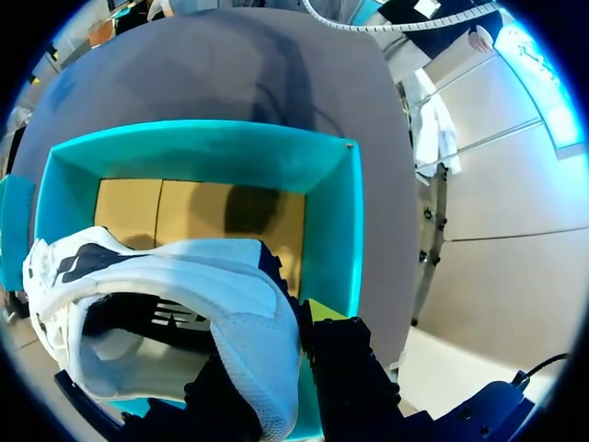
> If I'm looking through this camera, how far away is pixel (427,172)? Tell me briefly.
That's 49.1 inches.
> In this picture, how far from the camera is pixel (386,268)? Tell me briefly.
Around 11.9 inches.
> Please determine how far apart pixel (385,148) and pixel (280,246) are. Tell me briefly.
Estimated: 10.7 inches.
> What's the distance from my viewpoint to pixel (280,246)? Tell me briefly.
Its depth is about 10.3 inches.
